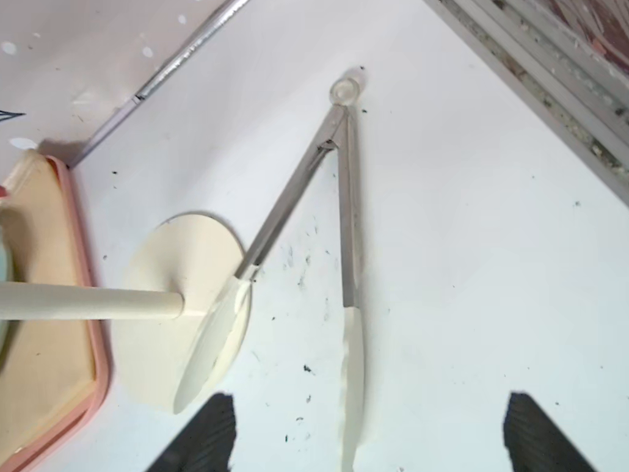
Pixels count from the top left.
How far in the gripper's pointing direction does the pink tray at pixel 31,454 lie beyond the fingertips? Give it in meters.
about 0.144 meters
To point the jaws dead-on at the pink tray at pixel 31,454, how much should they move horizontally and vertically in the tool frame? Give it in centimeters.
left 27.8 centimeters, down 25.4 centimeters
